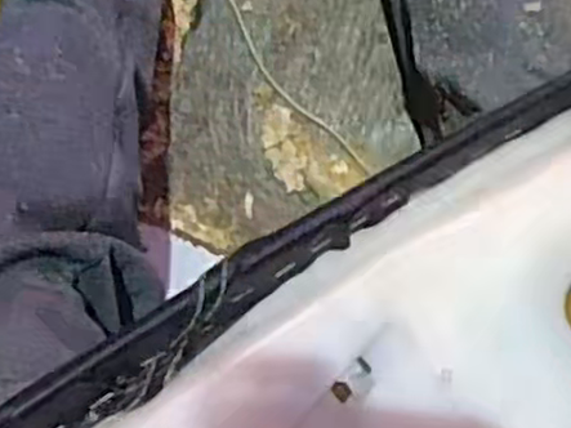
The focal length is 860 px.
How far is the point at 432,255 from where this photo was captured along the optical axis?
0.38 m

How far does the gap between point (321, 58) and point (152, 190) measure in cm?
17.4

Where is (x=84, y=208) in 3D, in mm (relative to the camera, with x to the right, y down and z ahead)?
(-104, -3, 447)

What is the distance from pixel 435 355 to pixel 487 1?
0.27 metres

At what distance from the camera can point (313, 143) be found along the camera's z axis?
0.69 m

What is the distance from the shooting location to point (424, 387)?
373 mm

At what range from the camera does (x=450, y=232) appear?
380 millimetres

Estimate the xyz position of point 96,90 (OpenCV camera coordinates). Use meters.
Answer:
(-0.109, -0.071, 0.500)

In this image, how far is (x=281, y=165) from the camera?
27.32 inches

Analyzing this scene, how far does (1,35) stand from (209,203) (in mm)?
228

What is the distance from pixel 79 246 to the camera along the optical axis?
16.44 inches

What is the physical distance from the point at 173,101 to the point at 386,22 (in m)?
0.18

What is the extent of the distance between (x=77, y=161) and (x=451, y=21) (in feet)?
0.88

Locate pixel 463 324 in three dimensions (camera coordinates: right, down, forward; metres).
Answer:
(0.079, 0.049, 0.382)

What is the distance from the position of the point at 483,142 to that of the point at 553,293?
3.01 inches

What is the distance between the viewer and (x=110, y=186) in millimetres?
475

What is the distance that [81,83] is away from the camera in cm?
50.0

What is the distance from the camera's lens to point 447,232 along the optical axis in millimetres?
380
